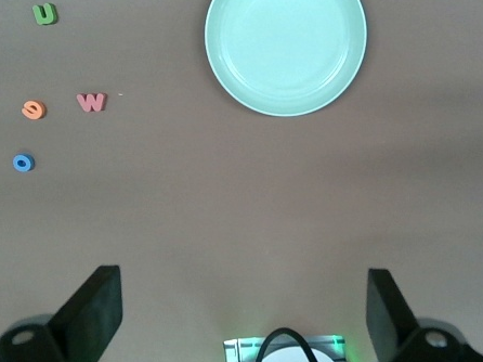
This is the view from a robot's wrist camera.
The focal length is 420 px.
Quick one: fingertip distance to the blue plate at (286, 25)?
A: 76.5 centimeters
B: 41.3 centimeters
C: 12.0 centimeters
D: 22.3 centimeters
B
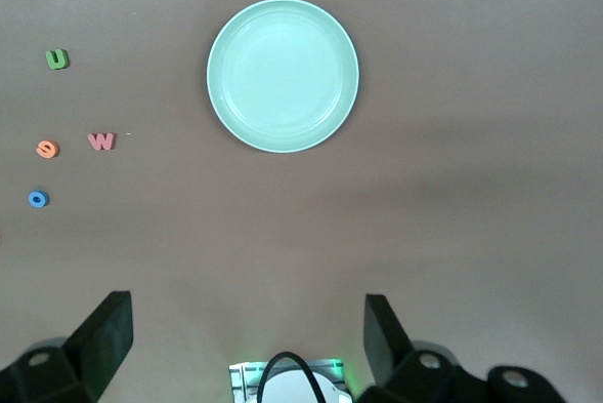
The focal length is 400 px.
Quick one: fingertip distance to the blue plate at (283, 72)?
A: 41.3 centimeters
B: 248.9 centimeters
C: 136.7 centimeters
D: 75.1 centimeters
A
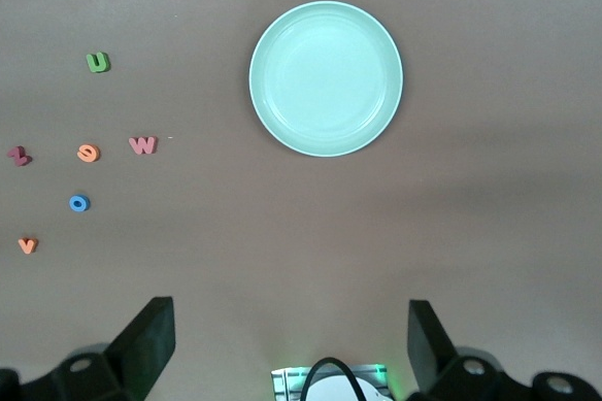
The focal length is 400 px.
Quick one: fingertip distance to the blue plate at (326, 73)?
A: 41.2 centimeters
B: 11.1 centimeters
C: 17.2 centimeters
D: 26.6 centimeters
A
